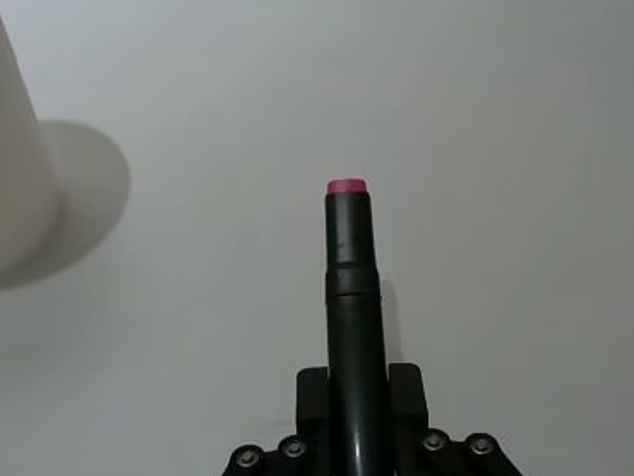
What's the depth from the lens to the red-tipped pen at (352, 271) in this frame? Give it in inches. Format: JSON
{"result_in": 6.5}
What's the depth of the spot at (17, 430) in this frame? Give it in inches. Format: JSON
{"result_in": 9.8}
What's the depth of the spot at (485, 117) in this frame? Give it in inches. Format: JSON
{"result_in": 12.1}
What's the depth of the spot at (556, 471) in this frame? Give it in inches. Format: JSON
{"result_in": 9.3}
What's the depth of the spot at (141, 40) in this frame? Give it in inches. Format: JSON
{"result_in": 13.4}
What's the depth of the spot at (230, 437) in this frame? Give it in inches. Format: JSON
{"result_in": 9.7}
